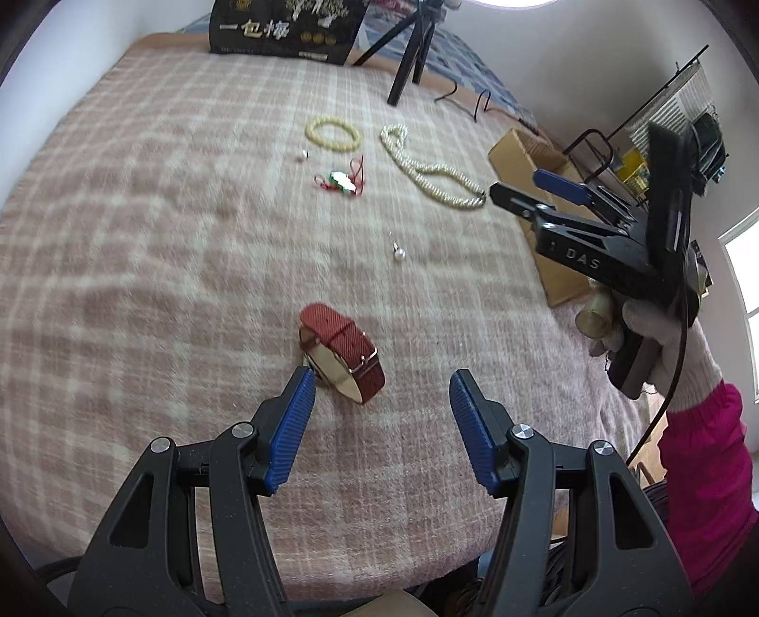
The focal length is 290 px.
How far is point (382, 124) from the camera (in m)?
0.316
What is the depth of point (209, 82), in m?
0.242
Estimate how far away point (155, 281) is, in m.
0.155
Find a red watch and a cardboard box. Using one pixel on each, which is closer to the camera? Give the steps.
Red watch: at (338, 350), depth ≈ 14.3 cm
Cardboard box: at (517, 155), depth ≈ 32.0 cm
Depths: 14.3 < 32.0
Answer: red watch
